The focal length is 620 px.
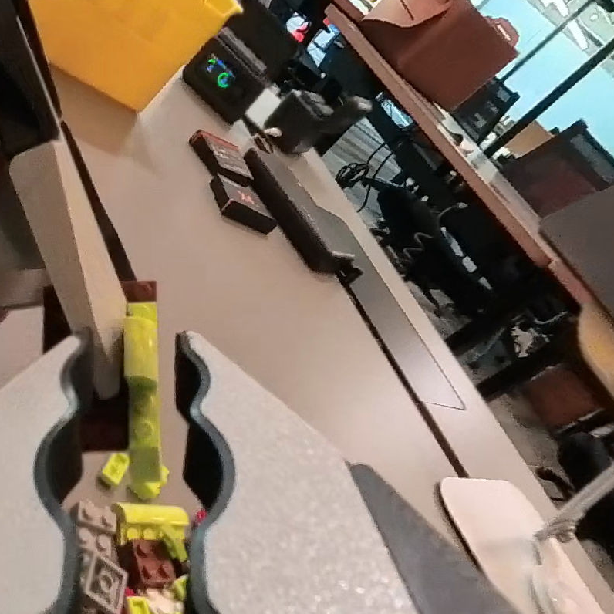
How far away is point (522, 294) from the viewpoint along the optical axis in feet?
7.027

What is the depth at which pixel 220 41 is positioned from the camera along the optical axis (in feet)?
2.075

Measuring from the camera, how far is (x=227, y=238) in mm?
470

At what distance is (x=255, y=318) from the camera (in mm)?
417

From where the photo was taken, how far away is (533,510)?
22.38 inches

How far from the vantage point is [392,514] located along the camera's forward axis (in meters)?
0.088

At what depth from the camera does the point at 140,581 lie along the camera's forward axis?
0.194m

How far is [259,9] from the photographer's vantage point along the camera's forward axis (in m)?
0.668

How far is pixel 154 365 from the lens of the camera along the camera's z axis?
0.502ft
